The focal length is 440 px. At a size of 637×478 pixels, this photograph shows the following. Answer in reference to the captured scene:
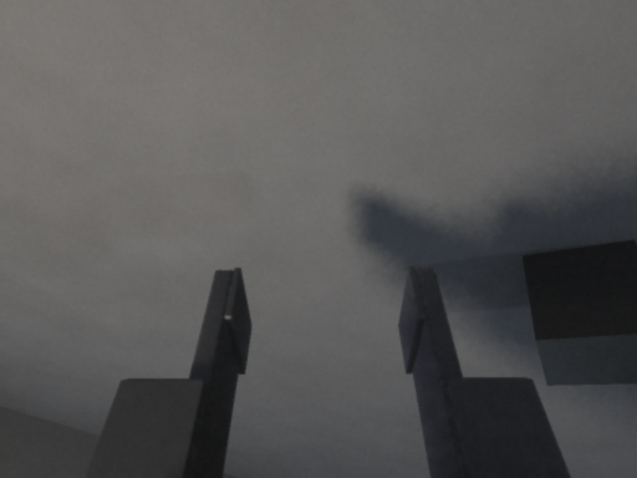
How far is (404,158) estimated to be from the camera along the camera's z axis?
0.421 ft

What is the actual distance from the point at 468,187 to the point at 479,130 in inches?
0.81

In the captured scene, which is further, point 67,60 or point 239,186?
point 239,186

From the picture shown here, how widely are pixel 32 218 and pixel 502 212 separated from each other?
0.182 meters

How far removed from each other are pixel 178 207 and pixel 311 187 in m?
0.053

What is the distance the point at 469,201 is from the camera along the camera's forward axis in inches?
5.38

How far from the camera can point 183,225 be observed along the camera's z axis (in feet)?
0.560

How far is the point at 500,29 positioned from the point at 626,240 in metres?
0.084

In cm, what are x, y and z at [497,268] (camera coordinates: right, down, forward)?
(6.4, 1.1, 15.9)

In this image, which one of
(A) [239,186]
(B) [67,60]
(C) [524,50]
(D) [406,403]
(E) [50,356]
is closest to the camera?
(C) [524,50]

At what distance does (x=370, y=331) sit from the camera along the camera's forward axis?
20.9 cm

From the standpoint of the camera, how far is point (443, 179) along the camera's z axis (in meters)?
0.132

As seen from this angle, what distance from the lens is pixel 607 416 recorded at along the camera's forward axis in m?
0.236

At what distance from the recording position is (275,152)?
135 mm

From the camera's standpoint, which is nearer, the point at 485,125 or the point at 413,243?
the point at 485,125

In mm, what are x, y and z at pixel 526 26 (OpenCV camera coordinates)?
(45, -46, 96)

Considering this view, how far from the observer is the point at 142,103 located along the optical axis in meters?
0.129
